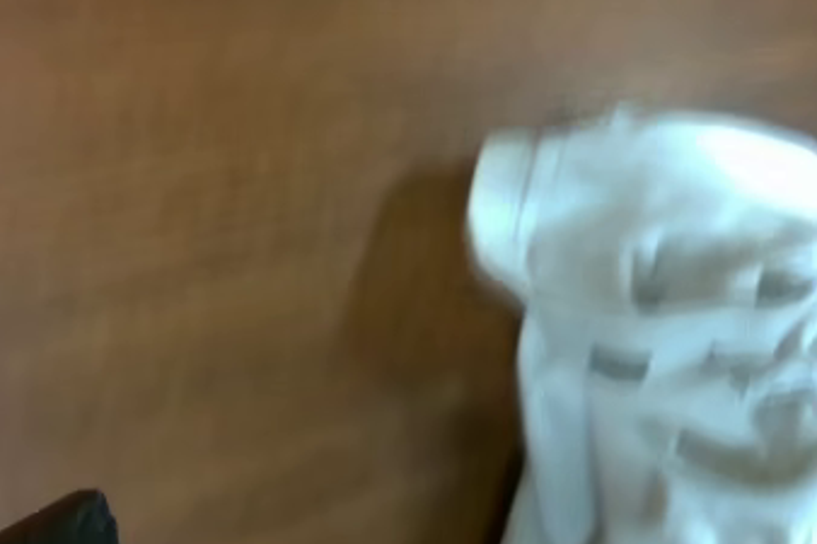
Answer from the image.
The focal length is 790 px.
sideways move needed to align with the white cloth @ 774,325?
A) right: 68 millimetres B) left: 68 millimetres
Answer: A
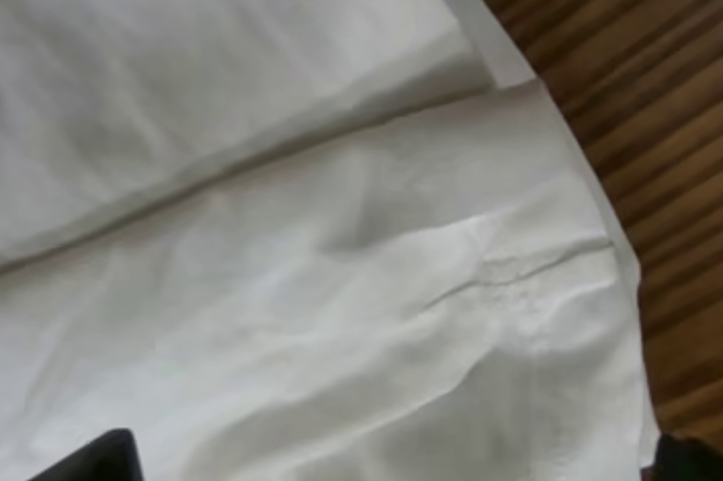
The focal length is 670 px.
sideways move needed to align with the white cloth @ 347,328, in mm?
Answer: Left: 15 millimetres.
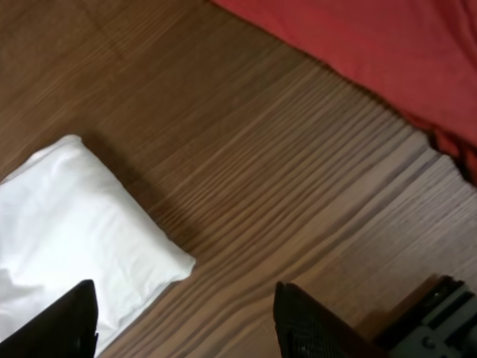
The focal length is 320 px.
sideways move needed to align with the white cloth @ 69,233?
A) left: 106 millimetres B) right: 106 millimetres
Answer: A
